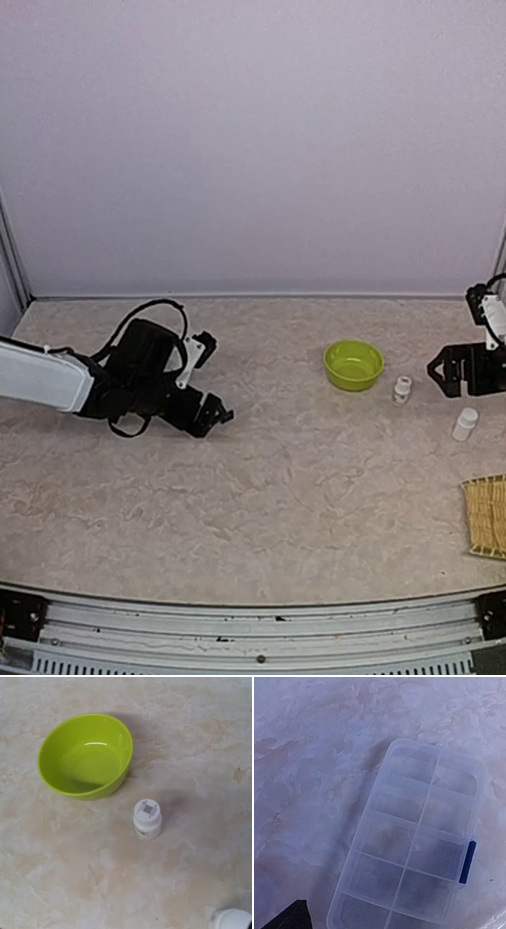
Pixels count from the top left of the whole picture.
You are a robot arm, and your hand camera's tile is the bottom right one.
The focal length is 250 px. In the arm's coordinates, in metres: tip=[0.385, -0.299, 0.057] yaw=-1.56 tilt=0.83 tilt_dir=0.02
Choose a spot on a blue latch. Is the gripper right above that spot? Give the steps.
Blue latch: at (467, 862)
Going straight down, the gripper lands at: (415, 905)
Error right in the image: about 0.033 m
Error up in the image: about 0.026 m
Image right, in the arm's axes = (cos(yaw), sin(yaw)) = (cos(-1.56), sin(-1.56)) = (0.011, -1.000)
Image up, in the arm's axes = (-sin(yaw), cos(yaw)) = (1.000, 0.011)
Move = error right * image right + error up * image up = 0.033 * (0.011, -1.000) + 0.026 * (1.000, 0.011) = (0.026, -0.033) m
Target = tip + move = (0.385, -0.299) + (0.026, -0.033) = (0.411, -0.332) m
Length of the move = sqrt(0.026^2 + (-0.033)^2) = 0.042 m
Lined up (within 0.02 m)? 0.042 >= 0.02, so no
